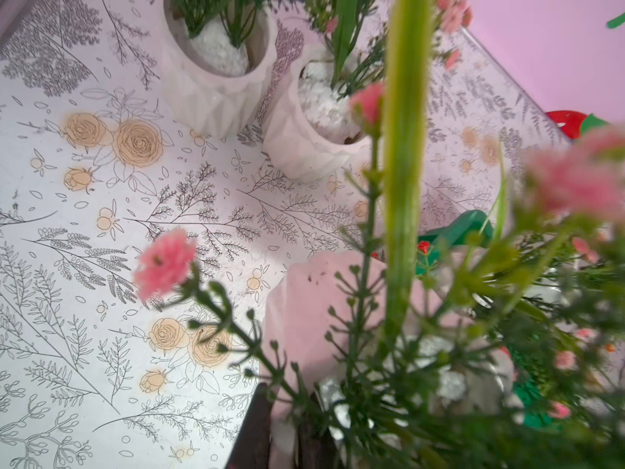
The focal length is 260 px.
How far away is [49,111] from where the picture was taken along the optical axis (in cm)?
19.4

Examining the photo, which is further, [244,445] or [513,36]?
[513,36]

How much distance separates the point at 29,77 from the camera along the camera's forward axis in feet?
0.624

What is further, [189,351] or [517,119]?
[517,119]

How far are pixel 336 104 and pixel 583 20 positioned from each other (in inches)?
14.52

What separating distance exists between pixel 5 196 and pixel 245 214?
7.26 inches

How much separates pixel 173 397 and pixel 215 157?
20.8 centimetres

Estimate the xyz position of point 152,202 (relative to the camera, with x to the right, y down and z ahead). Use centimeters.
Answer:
(-14.2, -2.6, 22.0)

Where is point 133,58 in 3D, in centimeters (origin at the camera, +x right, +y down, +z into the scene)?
(-15.9, -14.6, 22.1)

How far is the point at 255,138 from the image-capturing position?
0.858ft

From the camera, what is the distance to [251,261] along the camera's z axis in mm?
251

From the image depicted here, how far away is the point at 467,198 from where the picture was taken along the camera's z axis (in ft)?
1.212

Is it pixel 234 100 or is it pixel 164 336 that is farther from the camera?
pixel 164 336

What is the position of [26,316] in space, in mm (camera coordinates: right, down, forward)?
(-222, 59, 180)

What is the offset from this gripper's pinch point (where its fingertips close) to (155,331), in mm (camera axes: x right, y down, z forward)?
(-129, 26, 121)

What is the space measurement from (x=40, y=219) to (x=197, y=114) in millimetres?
146

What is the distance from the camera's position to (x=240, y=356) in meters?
0.242

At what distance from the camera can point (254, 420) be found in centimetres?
7.1

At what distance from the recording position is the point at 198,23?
0.179m

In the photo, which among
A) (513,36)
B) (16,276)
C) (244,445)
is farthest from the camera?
(513,36)

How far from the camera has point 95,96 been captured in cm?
20.8

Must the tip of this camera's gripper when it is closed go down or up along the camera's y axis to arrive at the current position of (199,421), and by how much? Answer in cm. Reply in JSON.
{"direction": "down", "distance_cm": 10.6}

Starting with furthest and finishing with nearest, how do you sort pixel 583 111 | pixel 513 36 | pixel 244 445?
pixel 583 111 → pixel 513 36 → pixel 244 445

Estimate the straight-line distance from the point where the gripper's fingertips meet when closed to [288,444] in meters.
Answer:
0.023

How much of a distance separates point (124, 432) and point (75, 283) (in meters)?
0.124

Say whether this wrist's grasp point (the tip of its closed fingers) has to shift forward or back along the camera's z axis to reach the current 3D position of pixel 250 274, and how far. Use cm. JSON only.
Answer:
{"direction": "forward", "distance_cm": 15.7}

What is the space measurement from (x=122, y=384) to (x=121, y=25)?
291mm
